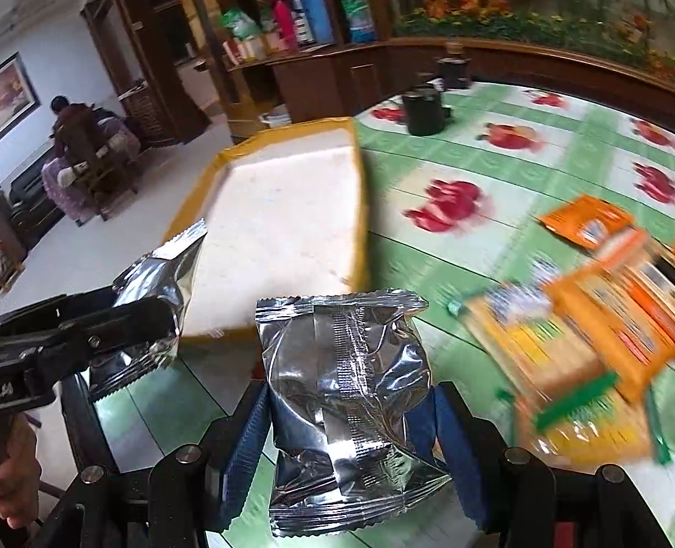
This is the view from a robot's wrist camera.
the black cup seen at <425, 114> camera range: 41.1 centimetres.
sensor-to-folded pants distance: Not in the image.
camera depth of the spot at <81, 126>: 212.6 centimetres.
